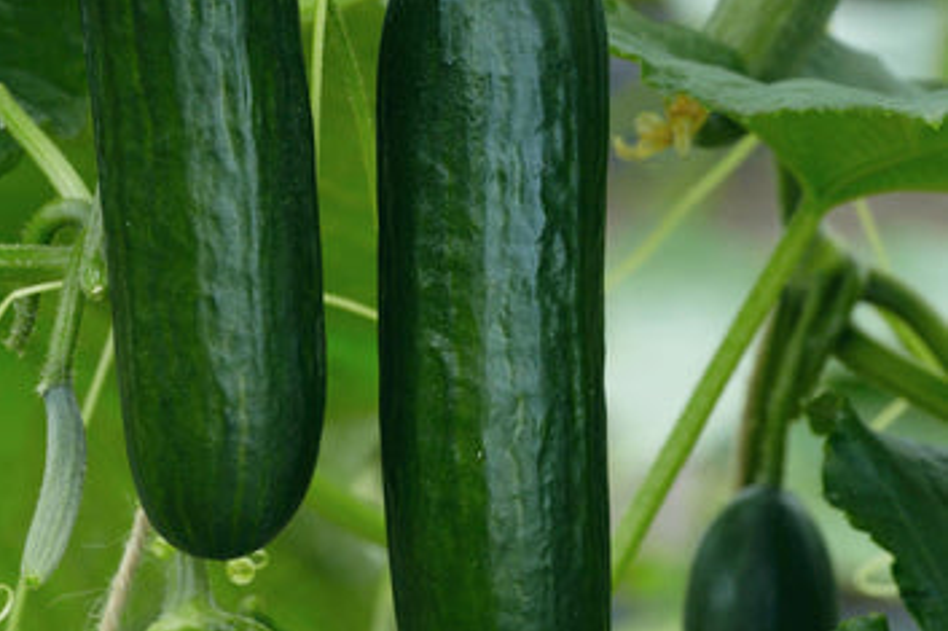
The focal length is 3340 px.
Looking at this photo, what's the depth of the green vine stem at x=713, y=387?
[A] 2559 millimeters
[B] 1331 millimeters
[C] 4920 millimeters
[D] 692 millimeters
[D] 692 millimeters
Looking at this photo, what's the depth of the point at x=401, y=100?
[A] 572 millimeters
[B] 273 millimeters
[A] 572 millimeters
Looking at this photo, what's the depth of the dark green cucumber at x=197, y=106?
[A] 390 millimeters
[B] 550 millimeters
[B] 550 millimeters
